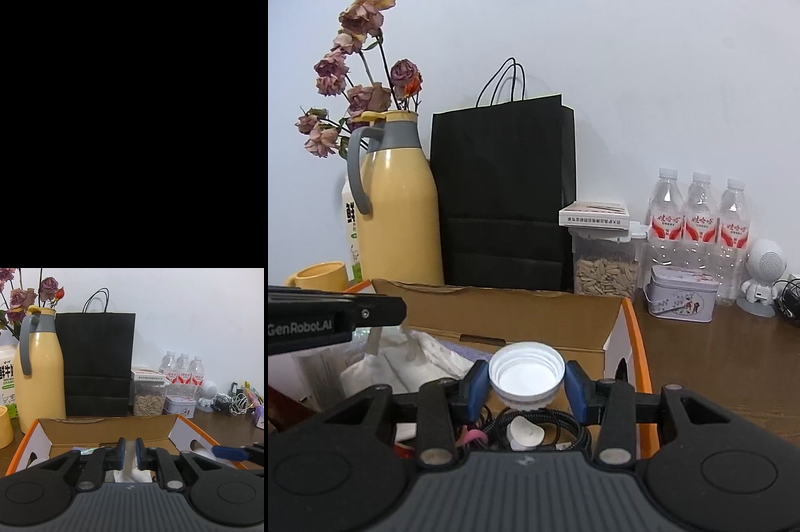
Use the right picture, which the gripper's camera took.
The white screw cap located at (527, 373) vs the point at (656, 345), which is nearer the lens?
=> The white screw cap located at (527, 373)
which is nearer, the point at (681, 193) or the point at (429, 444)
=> The point at (429, 444)
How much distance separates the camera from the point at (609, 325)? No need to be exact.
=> About 316 mm
